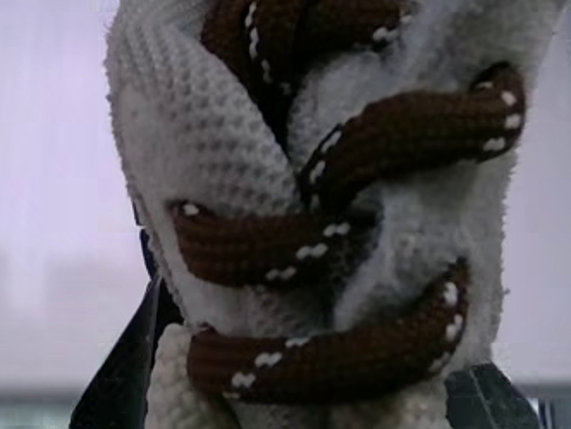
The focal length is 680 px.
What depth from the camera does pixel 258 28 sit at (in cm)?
6.4

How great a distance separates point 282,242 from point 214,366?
0.013 meters

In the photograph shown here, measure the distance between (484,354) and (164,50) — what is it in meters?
0.044

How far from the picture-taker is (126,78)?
65 millimetres

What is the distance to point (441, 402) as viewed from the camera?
0.208 ft

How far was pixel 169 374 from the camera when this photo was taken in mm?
63

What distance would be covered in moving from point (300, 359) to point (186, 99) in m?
0.025

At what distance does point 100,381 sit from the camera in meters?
0.066

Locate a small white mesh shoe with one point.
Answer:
[329,136]

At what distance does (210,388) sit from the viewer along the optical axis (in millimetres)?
60

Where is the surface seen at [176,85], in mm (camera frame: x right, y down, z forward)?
(-10, -12, 62)

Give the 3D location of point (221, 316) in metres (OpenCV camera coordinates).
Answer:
(-0.006, 0.009, 0.063)

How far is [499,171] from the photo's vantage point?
0.064m

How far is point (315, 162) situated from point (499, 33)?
20 millimetres

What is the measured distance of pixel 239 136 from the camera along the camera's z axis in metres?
0.061
